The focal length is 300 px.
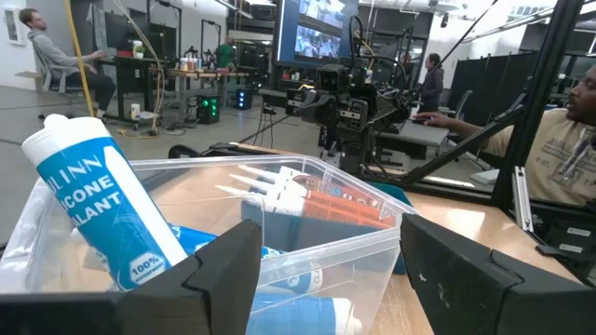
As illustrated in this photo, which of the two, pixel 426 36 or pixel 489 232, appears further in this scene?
pixel 426 36

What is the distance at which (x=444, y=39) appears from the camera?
4.50 metres

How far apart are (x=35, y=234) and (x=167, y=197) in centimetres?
13.1

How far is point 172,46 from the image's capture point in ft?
13.55

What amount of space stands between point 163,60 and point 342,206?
14.259ft

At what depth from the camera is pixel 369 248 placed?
0.652ft

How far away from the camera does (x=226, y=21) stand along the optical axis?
4.96 metres

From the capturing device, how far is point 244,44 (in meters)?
4.83

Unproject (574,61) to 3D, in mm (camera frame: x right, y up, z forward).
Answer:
(3564, 1415, 3890)

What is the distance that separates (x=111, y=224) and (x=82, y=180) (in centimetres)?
3.2

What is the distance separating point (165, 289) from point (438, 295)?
69 mm

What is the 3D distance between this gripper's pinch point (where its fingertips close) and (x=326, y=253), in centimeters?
7.4

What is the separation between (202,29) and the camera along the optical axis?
475.6cm

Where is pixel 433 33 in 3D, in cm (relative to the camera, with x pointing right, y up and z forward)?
(200.9, 206.3, 452.0)

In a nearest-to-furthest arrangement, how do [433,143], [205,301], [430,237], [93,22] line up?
1. [205,301]
2. [430,237]
3. [433,143]
4. [93,22]

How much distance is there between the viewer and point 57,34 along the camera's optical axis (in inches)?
163.40

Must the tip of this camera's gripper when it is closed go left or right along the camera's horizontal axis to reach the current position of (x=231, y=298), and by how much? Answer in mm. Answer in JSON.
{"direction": "left", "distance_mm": 27}

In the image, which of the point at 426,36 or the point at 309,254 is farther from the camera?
the point at 426,36

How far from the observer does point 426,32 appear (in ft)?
14.77

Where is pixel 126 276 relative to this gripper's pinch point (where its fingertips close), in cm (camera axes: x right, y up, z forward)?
(-11.1, -4.3, 6.4)

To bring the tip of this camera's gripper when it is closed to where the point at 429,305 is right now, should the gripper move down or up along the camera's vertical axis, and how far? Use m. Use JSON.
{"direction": "down", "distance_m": 0.020}

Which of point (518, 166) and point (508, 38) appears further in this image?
point (508, 38)

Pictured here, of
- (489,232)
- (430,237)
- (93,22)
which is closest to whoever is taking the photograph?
(430,237)

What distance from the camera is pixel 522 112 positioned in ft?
2.20

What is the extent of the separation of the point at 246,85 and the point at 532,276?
17.187ft

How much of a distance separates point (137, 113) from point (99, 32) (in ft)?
4.09

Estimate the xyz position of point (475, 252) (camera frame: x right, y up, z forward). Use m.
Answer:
(0.043, -0.020, 0.073)
